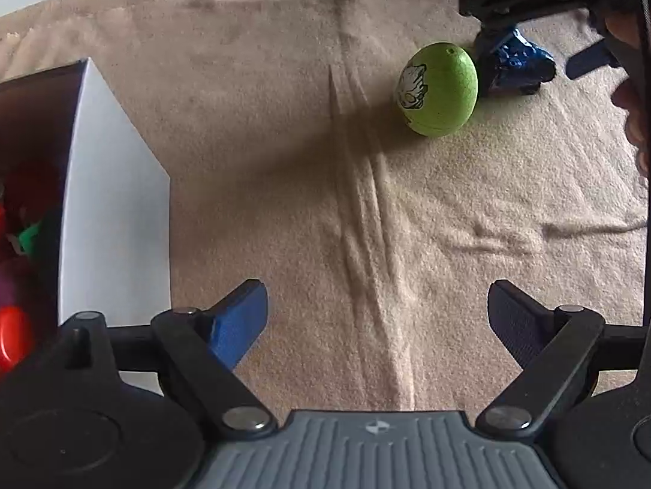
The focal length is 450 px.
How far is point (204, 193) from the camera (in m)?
0.259
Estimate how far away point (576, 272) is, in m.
0.257
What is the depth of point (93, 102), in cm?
15.6
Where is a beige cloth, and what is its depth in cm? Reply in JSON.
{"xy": [255, 78], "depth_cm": 29.9}
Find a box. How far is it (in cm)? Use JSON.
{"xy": [65, 116], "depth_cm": 18.2}
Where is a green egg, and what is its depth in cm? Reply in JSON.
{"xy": [437, 83], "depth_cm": 24.3}
